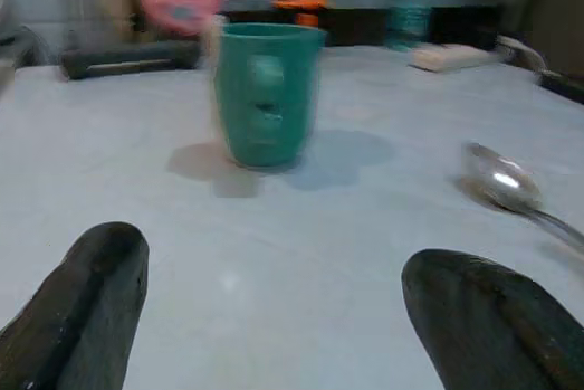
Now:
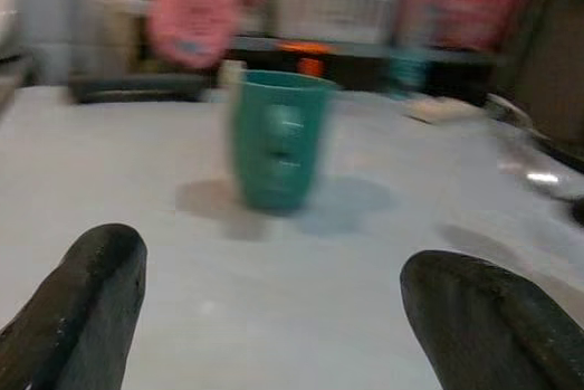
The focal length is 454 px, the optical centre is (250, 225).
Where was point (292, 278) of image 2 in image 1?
[283, 233]
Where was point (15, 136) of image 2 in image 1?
[10, 116]
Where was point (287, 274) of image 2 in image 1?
[279, 229]
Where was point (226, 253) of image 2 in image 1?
[217, 212]
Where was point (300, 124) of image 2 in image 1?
[283, 73]
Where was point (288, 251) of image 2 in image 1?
[281, 207]
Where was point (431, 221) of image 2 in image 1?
[431, 168]
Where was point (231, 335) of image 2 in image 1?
[220, 291]
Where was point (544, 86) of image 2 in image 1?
[558, 23]
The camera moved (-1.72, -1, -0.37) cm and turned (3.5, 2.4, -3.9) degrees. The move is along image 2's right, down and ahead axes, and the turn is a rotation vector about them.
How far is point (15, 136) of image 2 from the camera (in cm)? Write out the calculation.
Same point in image 1: (10, 116)
Lens distortion: small
With the camera's turn undone = (10, 116) rotated by (-3.5, -2.4, 3.9) degrees = (-4, 126)
Parallax in x = -4 - 15 = -19 px
Pixels from centre = -4 - 250 = -254 px
Depth = (focal length · move right - pixels from centre · move ahead) / parallax = (454 · (-1.72) - (-254) · (-0.37)) / (-19) = (-780.88 - 93.98) / (-19) = -874.86 / (-19) = 46.0 cm
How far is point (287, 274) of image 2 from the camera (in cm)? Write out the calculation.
Same point in image 1: (279, 229)
Lens distortion: small
With the camera's turn undone = (279, 229) rotated by (-3.5, -2.4, 3.9) degrees = (259, 258)
Parallax in x = 259 - 287 = -28 px
Pixels from centre = 259 - 250 = 9 px
Depth = (focal length · move right - pixels from centre · move ahead) / parallax = (454 · (-1.72) - 9 · (-0.37)) / (-28) = (-780.88 - (-3.33)) / (-28) = -777.55 / (-28) = 27.8 cm
